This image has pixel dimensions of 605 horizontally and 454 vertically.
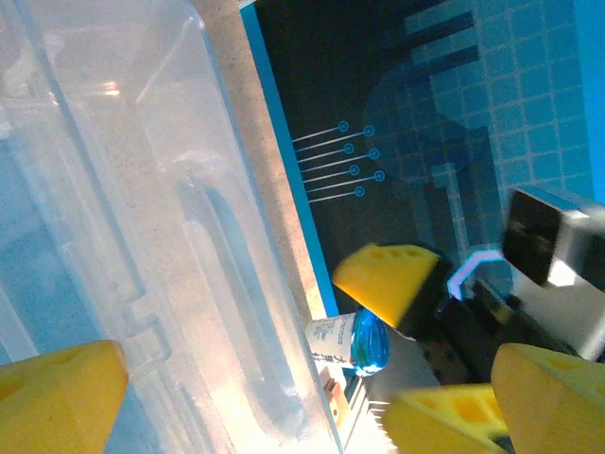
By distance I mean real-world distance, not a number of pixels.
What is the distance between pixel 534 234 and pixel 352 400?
1.960ft

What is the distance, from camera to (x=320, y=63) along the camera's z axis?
585 millimetres

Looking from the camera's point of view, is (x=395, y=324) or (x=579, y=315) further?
(x=395, y=324)

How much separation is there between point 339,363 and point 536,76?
0.466 metres

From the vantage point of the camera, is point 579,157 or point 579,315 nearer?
point 579,315

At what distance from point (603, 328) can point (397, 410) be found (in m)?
0.113

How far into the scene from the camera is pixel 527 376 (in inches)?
3.10

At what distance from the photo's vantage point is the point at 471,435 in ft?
0.399

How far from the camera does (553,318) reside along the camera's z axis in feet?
0.605

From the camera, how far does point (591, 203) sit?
169 mm

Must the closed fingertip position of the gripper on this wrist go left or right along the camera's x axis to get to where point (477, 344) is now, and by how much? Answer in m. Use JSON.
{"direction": "right", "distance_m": 0.097}

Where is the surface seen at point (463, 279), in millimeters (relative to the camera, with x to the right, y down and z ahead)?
(260, 86, 592)

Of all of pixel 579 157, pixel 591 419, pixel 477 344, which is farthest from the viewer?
pixel 579 157

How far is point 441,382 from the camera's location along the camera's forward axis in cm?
22.0

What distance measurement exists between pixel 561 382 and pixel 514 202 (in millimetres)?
144

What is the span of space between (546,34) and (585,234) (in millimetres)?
432

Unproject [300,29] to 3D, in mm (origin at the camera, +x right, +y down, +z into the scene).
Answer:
(-4, -314, 583)

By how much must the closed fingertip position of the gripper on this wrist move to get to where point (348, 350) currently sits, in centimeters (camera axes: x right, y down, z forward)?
(6.2, 13.6, 41.1)

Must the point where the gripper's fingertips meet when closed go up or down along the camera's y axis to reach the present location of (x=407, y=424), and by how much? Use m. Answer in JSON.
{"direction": "down", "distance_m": 0.039}

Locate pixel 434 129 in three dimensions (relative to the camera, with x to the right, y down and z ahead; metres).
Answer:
(0.196, -0.145, 0.546)

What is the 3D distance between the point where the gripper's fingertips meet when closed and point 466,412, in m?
0.080

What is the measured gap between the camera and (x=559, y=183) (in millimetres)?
500

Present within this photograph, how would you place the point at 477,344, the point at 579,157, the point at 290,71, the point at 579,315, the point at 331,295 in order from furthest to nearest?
the point at 331,295 → the point at 290,71 → the point at 579,157 → the point at 477,344 → the point at 579,315

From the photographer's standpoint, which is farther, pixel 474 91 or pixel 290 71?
pixel 290 71

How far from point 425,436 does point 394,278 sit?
0.112 metres

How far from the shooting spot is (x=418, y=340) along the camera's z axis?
9.76 inches

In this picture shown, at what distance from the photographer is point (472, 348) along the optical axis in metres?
0.208
